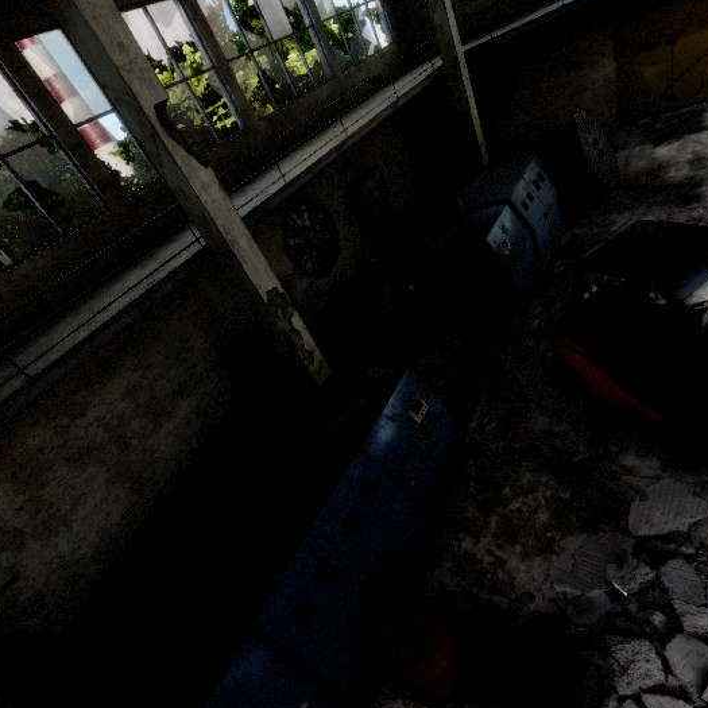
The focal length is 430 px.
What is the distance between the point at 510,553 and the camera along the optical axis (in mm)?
5166

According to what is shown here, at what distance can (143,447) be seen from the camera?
8406 millimetres

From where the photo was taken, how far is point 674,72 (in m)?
13.2

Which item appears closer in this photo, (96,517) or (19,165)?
(96,517)

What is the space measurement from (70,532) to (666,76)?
19.2m

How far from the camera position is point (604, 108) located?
46.8 feet

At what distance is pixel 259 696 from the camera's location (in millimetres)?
3745

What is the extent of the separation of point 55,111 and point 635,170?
43.2 feet

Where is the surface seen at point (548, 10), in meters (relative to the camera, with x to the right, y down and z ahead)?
(5.16, -9.04, 11.90)

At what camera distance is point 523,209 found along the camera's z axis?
9.19 metres

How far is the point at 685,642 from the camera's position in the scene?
3.70 meters

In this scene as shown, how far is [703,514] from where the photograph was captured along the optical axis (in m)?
4.62

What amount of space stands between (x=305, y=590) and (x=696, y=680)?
11.5 ft

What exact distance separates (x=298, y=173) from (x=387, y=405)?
508 centimetres

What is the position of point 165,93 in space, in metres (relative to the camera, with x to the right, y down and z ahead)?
(-2.41, -3.30, 5.77)

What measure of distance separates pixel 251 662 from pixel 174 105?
1676cm

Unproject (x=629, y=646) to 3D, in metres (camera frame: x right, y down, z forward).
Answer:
(2.55, 2.72, 3.80)

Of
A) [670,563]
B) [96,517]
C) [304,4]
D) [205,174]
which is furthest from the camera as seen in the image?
[304,4]

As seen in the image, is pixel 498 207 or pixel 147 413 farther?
pixel 498 207

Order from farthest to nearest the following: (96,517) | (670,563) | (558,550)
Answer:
(96,517), (558,550), (670,563)

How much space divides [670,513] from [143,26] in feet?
347

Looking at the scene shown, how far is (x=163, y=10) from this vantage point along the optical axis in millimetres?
81585

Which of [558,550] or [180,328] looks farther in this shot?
[180,328]
